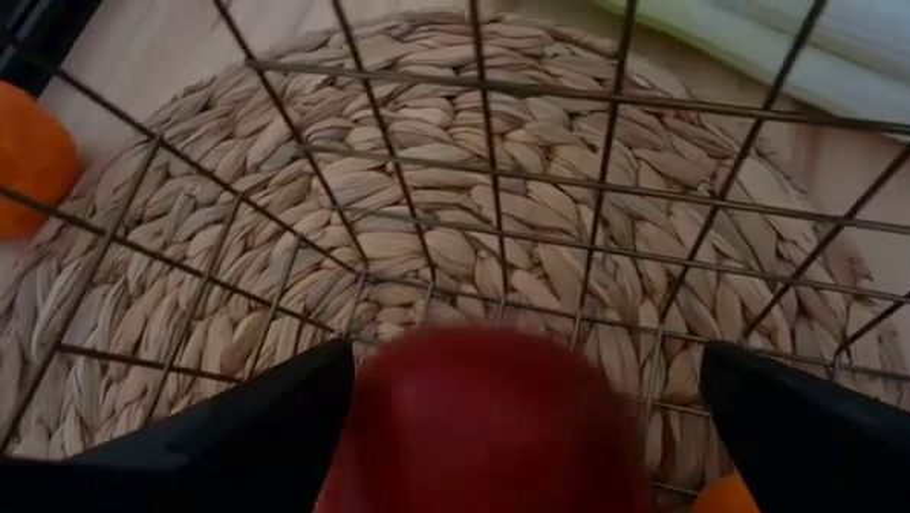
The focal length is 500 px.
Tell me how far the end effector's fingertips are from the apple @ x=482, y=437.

2.2 centimeters, roughly.

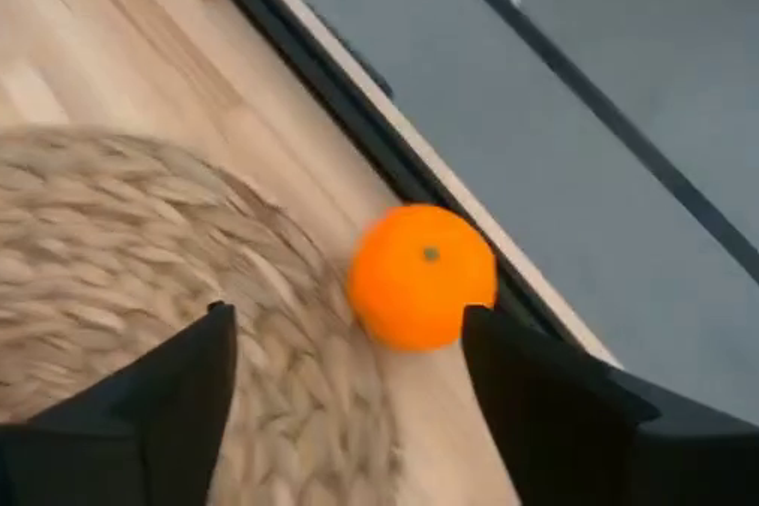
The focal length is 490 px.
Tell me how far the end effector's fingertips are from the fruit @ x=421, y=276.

13.1 centimeters, roughly.

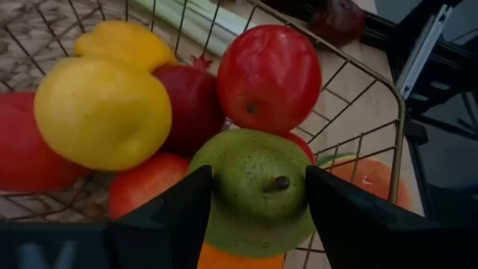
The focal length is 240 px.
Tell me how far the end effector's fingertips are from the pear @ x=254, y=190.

1.7 centimeters, roughly.

